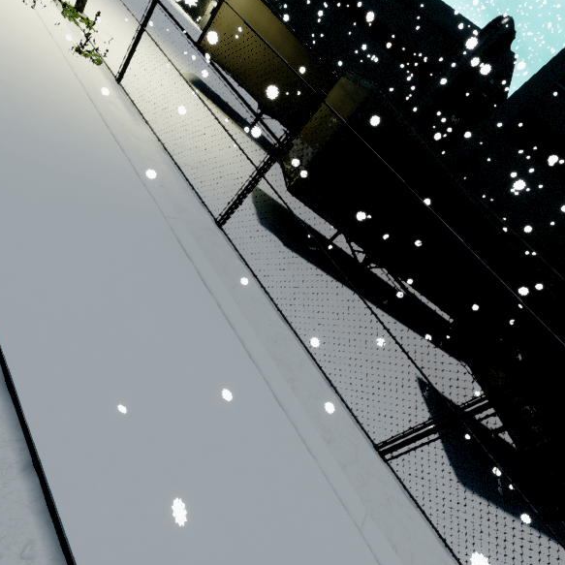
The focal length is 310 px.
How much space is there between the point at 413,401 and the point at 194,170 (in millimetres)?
7657

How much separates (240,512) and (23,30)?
8907 mm

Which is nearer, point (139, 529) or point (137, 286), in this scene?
point (139, 529)

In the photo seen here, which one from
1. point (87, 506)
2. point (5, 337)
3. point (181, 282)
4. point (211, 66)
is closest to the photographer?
point (87, 506)

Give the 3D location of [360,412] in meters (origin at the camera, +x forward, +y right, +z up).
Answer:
(5.57, 1.35, -2.27)

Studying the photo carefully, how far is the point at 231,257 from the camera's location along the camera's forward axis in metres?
5.92

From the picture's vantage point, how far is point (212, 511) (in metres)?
2.76

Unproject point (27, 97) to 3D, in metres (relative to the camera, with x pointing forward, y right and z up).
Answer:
(4.54, -3.92, 2.85)

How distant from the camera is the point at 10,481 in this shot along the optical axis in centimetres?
211

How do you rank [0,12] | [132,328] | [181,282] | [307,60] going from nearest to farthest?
[132,328]
[181,282]
[0,12]
[307,60]

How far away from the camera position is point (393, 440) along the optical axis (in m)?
5.03

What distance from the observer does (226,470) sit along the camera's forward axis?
3.07 meters

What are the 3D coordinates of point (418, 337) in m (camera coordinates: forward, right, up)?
(11.37, 4.84, -1.96)

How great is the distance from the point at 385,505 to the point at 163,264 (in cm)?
462

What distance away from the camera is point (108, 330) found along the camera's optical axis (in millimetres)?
3105

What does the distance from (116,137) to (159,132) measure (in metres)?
2.09

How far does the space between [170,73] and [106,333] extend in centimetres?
1257

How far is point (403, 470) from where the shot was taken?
5366 mm

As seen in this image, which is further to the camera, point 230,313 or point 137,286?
point 230,313

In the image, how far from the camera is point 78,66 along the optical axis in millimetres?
6229

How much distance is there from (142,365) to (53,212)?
7.04 feet

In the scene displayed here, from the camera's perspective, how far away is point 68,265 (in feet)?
10.7
